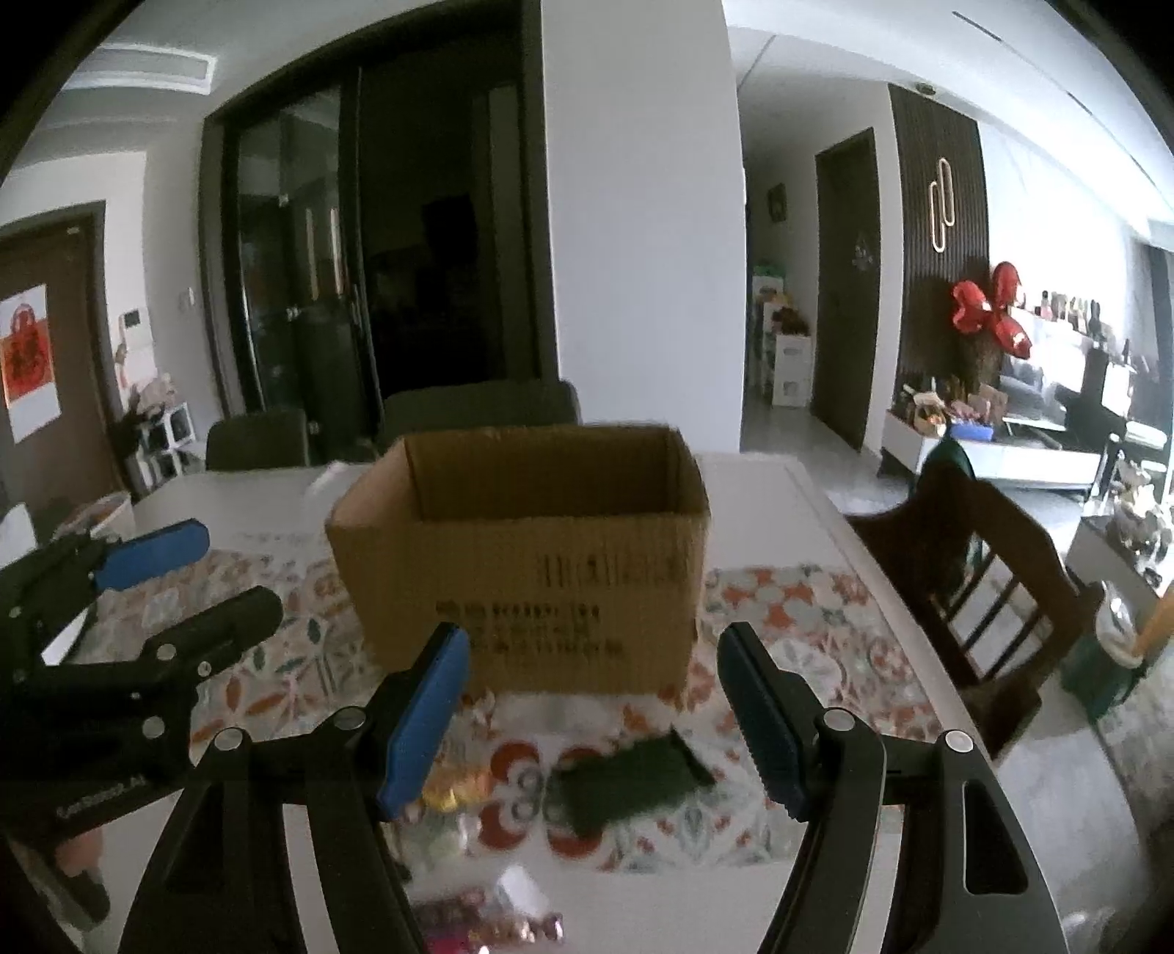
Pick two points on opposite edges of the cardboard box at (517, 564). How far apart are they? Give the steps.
Real span ≈ 20.2 cm
Edge pixels: (517, 428), (517, 690)
Apparent span = 690 − 428 = 262 px
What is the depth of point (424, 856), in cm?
19.2
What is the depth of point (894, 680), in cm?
28.1
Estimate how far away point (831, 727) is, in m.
0.07
